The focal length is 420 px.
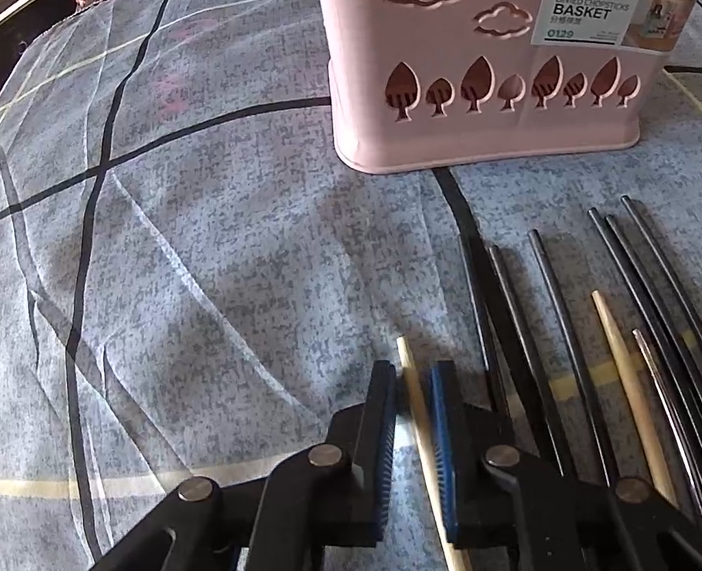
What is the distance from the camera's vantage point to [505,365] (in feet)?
0.410

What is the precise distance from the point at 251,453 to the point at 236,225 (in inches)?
3.33

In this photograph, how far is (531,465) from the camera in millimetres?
71

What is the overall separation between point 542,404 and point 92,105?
298 millimetres

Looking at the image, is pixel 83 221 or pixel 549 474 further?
pixel 83 221

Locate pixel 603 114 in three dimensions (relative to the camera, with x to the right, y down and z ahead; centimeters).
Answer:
(10.7, -7.4, 14.7)

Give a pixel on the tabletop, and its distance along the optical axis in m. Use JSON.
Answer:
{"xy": [147, 212], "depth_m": 0.171}

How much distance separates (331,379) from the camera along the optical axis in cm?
13.0

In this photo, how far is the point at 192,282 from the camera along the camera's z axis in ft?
0.492

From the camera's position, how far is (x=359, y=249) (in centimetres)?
14.8

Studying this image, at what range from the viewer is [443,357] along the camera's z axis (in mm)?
128

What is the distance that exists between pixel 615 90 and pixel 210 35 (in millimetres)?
243

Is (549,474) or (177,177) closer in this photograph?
(549,474)

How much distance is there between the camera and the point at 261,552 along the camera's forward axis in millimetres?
55

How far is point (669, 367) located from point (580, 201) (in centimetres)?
7.4

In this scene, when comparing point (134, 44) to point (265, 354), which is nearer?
point (265, 354)

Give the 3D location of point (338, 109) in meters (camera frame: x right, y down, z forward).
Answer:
(-0.007, -0.076, 0.173)

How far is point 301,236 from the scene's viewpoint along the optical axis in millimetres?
153
